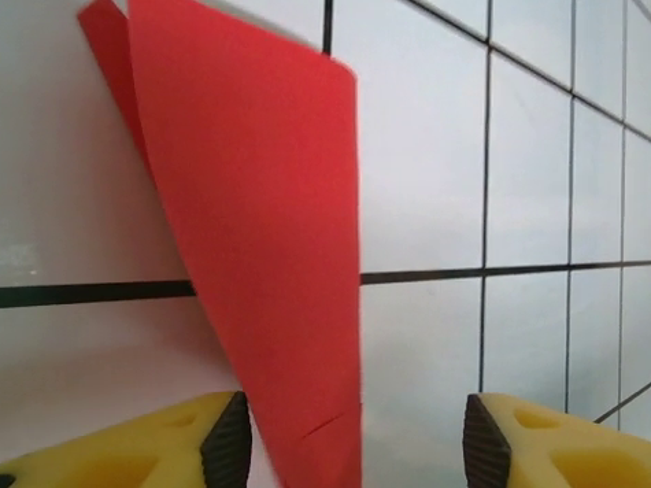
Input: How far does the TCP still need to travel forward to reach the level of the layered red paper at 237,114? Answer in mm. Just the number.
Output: 67
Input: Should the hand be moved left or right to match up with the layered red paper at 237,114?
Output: left
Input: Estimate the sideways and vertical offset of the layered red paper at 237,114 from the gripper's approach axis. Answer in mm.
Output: left: 30, up: 35
